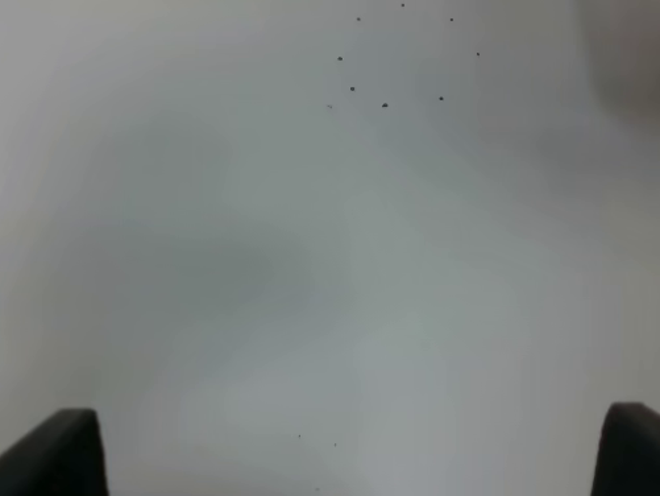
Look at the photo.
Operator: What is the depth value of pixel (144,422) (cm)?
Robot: Somewhere near 37.9 cm.
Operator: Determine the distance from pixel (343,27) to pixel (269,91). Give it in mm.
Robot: About 70 mm, straight-line.
